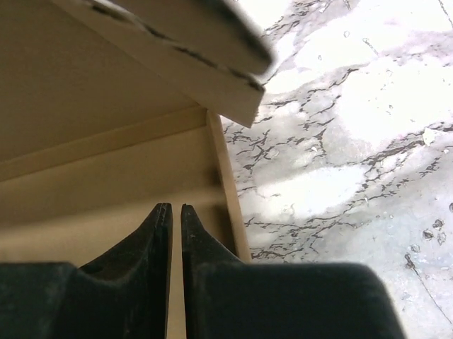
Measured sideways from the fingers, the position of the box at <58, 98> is 4 cm left.
